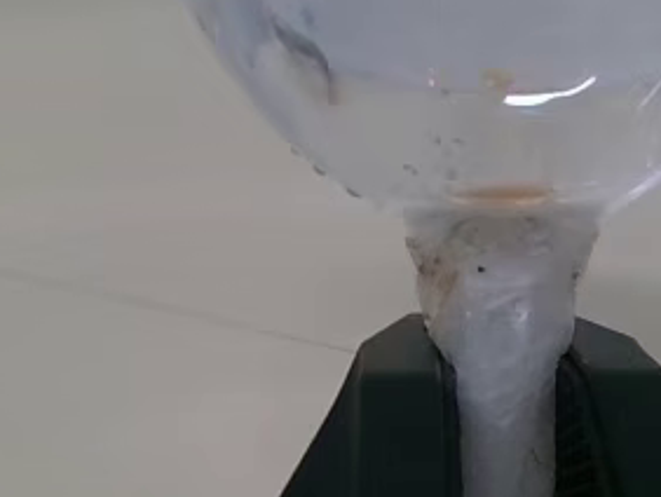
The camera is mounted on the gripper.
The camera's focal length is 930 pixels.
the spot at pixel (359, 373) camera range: 78 mm.
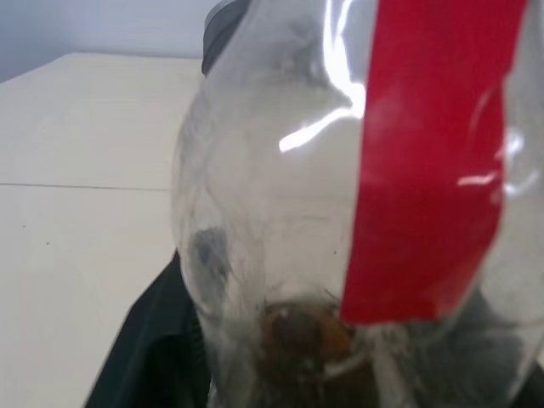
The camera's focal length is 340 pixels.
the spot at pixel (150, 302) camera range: 67 mm.
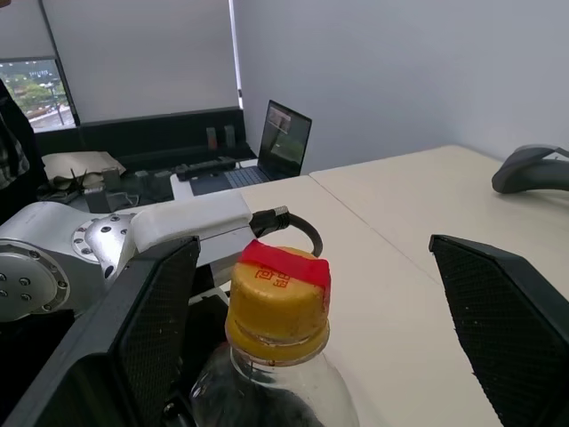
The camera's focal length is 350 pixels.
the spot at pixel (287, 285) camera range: 92 mm.
